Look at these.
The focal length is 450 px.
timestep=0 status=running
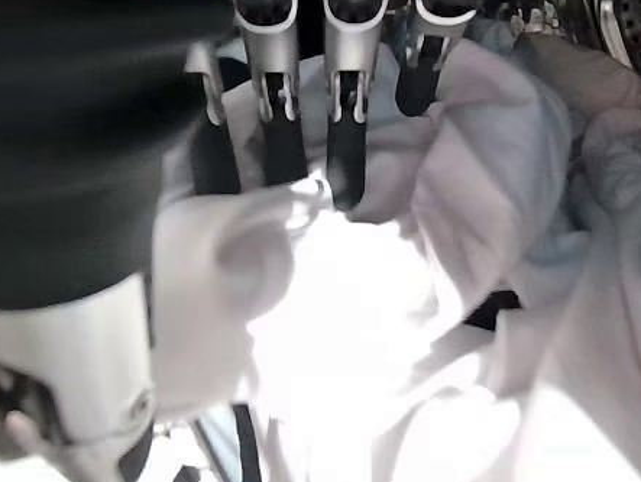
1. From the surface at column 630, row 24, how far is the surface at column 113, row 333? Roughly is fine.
Straight line: 59 cm.
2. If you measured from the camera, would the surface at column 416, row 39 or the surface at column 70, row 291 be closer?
The surface at column 70, row 291, it seems.
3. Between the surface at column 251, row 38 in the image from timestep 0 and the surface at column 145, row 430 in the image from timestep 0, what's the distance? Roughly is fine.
Around 10 cm.
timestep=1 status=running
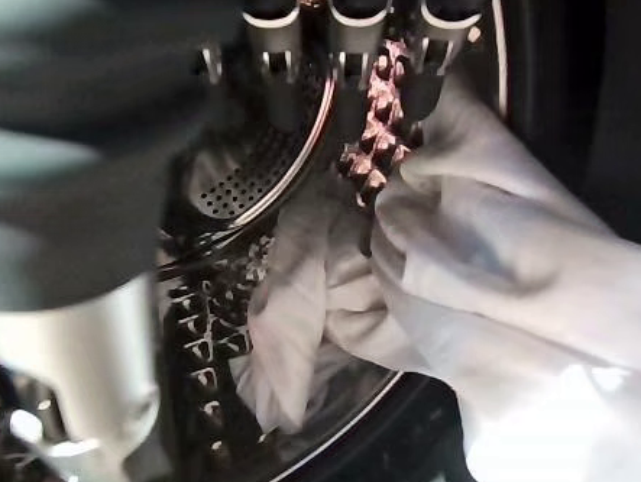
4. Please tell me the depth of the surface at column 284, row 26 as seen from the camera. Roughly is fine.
I'd estimate 11 cm.
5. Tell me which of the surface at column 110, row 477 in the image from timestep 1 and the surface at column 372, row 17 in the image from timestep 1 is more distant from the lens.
The surface at column 372, row 17 in the image from timestep 1 is farther.
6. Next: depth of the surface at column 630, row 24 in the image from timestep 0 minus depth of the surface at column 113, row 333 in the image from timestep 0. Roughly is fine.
About 41 cm further away.
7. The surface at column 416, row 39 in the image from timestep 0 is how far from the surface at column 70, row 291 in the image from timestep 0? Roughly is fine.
About 11 cm apart.
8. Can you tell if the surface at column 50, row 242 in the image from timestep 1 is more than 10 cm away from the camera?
No
